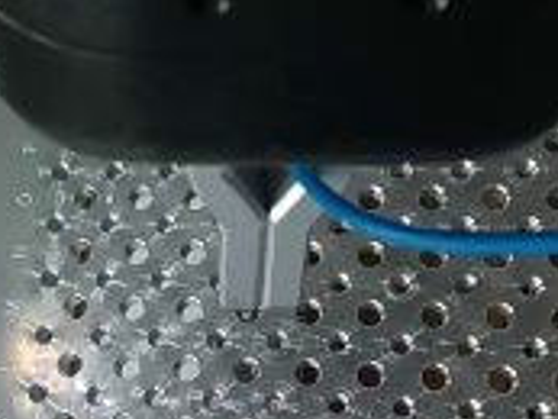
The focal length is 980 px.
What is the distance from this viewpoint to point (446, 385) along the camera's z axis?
12.47 inches

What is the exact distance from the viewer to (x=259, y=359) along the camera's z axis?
12.69 inches

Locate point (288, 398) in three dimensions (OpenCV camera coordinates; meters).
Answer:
(0.003, 0.061, 0.318)

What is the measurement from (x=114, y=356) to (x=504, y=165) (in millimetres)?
146

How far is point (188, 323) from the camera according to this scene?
1.077ft

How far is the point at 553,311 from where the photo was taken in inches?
12.65

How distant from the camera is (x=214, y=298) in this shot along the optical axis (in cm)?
33.0

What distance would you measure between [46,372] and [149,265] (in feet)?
0.165

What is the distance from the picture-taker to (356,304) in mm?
326

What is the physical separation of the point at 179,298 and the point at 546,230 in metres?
0.122

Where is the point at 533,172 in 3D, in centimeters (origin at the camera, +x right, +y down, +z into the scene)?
(8.4, -1.2, 33.6)

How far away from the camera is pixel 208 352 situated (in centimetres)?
32.4

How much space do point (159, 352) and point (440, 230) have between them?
0.100m

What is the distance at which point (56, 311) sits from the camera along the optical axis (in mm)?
333

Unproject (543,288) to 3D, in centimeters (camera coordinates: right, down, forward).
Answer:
(8.4, 2.5, 32.4)

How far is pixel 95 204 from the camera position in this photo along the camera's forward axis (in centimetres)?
34.4
